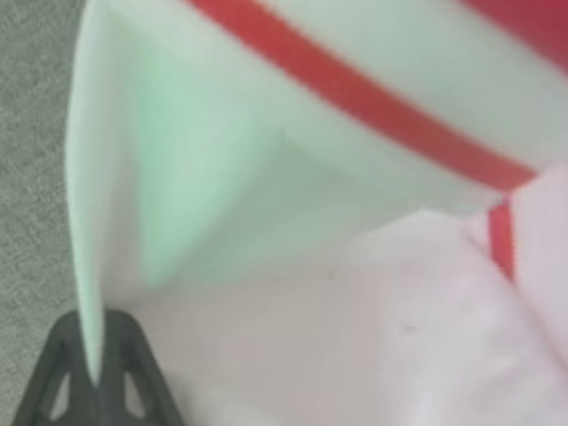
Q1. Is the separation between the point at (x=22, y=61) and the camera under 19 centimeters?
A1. Yes

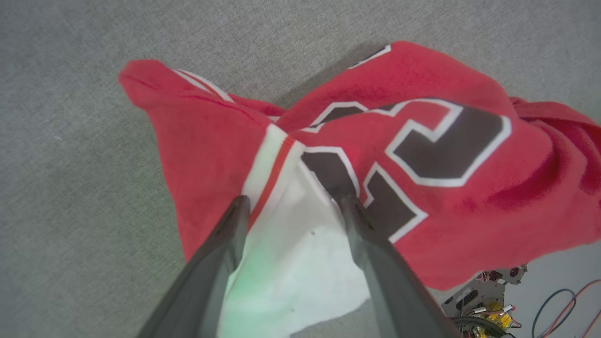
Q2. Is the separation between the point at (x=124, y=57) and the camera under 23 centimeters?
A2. Yes

